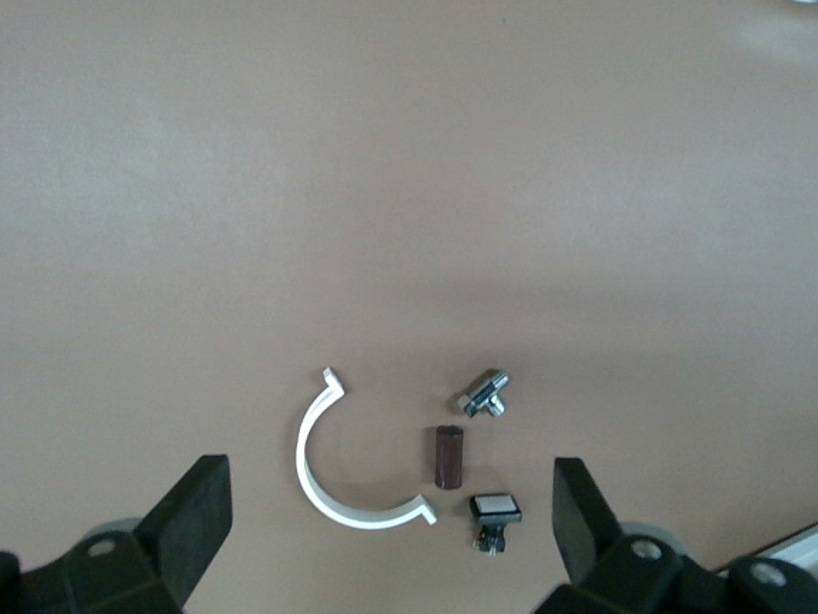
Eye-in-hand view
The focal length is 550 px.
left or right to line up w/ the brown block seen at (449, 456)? Right.
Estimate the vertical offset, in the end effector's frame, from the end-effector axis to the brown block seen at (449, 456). 15.7 cm down.
